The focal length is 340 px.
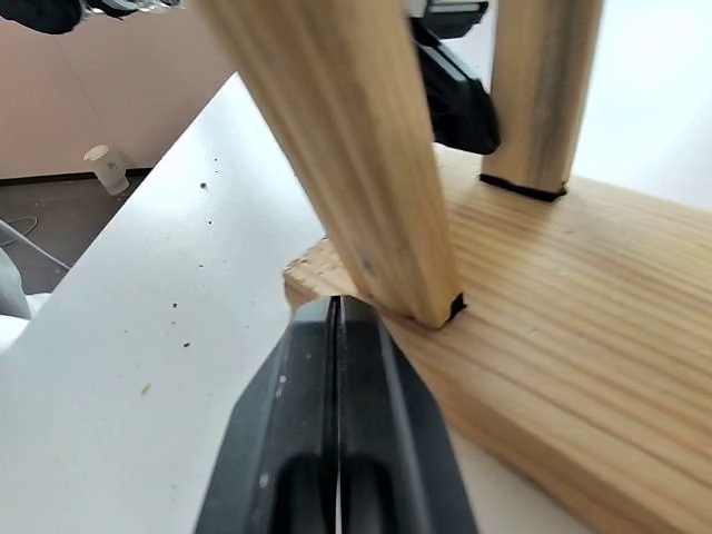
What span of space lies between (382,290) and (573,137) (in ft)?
0.360

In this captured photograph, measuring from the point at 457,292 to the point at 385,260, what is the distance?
3.2cm

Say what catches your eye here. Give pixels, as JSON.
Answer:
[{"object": "leg", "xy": [344, 144]}]

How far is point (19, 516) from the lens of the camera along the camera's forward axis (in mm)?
115

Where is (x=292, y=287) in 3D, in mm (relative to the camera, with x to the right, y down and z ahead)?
(-24, 0, 149)

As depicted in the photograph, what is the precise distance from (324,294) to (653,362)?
106 mm

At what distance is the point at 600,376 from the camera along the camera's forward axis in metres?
0.097

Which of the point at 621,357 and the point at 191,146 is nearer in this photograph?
the point at 621,357

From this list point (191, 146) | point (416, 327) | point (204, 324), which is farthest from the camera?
point (191, 146)

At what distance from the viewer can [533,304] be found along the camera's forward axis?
116 millimetres

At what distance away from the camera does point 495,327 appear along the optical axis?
0.112 metres

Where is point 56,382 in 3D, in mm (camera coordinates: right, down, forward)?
(-130, 43, 151)

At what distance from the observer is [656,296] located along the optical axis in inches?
4.41

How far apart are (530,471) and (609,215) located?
0.108m

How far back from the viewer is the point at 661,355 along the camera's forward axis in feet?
0.325

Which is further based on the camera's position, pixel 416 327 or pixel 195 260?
pixel 195 260

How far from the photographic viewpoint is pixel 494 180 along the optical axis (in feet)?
0.548

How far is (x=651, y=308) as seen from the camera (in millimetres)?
109
